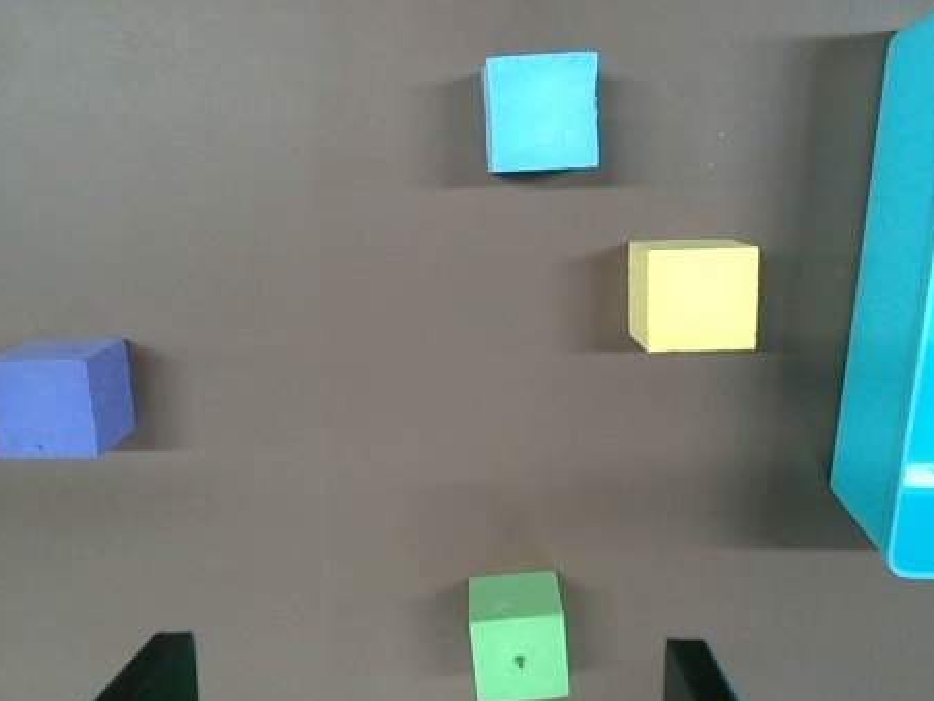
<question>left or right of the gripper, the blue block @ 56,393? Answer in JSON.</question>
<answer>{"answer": "left"}</answer>
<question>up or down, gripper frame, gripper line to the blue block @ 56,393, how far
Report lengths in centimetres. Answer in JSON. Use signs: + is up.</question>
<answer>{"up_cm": 0.8}</answer>
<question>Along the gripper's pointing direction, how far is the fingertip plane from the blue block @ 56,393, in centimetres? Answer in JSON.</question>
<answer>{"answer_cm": 30.4}</answer>
